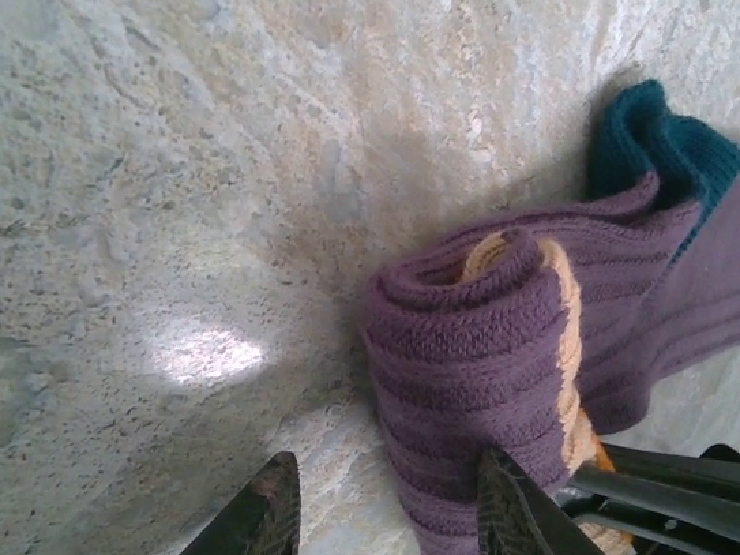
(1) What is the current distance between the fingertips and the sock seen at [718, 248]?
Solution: approximately 6.3 inches
